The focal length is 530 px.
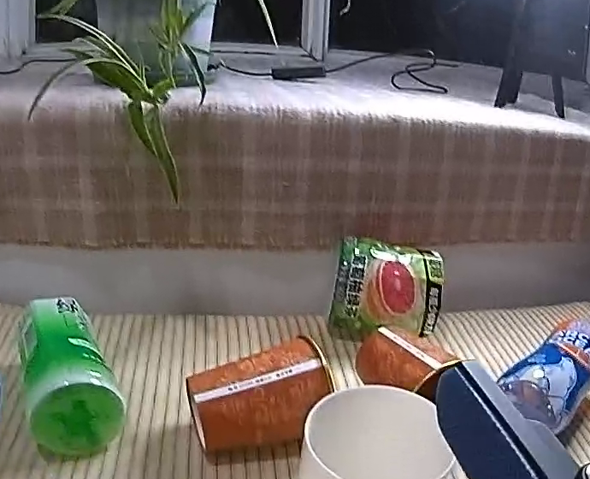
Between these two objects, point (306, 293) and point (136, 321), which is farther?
point (306, 293)

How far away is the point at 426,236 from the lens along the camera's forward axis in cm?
51.9

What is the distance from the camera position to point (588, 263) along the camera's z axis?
1.942 ft

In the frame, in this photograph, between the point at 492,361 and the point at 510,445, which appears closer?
the point at 510,445

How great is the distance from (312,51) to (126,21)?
0.75m

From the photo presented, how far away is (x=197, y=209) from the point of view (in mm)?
461

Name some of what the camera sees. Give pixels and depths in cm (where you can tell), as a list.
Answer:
- green bottle [67, 377]: 28.6 cm
- plaid-covered ledge [230, 172]: 45.2 cm
- potted plant [157, 14]

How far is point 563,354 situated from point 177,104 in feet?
1.22

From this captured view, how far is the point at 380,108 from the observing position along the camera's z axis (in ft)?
1.59

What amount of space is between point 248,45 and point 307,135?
78.4 cm

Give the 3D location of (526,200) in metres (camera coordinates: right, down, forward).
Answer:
(0.251, -0.039, 0.527)

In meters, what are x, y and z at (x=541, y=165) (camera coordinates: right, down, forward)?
(0.266, -0.074, 0.515)

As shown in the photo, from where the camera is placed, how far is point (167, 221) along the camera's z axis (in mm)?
459

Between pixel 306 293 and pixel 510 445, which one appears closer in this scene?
pixel 510 445

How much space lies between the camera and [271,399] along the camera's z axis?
309 mm

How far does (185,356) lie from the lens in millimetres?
420

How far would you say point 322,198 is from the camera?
47.8 cm

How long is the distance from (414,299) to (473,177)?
0.15 metres
